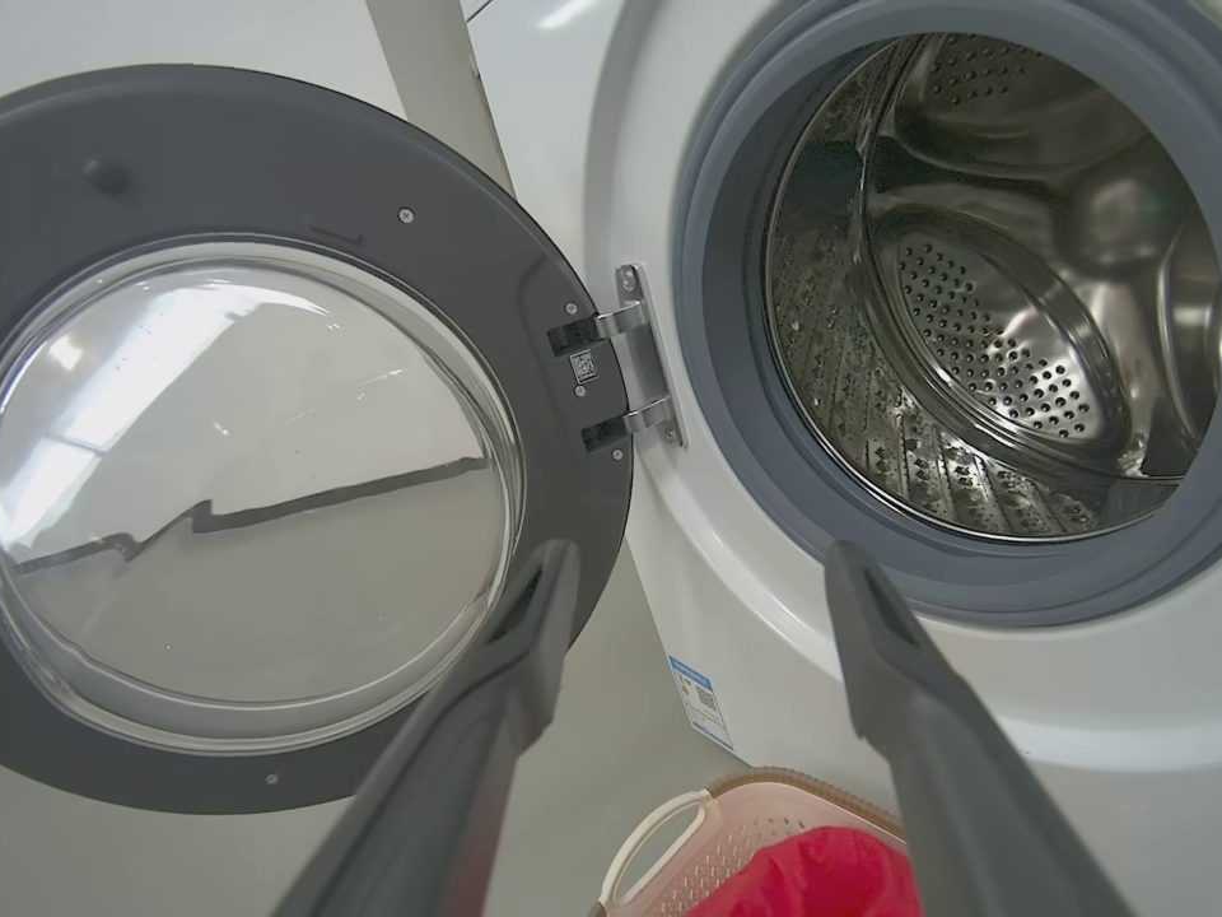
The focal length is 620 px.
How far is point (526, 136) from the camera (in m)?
0.394
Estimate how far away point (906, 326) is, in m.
0.603
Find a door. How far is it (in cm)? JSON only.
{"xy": [251, 142], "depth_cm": 29.9}
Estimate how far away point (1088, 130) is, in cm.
42.3
